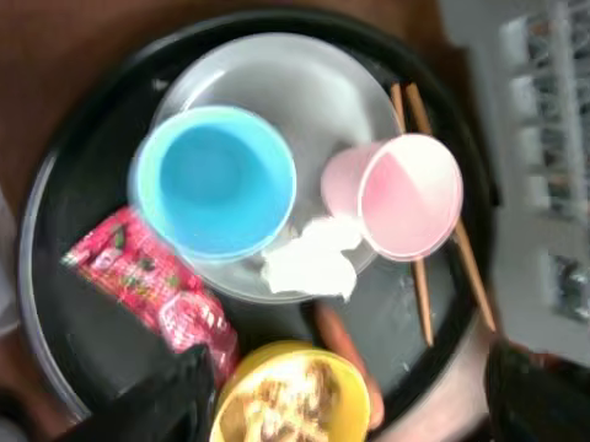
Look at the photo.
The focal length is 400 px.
Seen from the wrist camera, if the gripper carried a box over to the blue cup near (214, 182), which way would the gripper move, left or right?
Options: left | right
left

For the blue cup near (214, 182) to stay on its side of the gripper but get farther away, must it move right or left in the camera's view?
Options: right | left
left

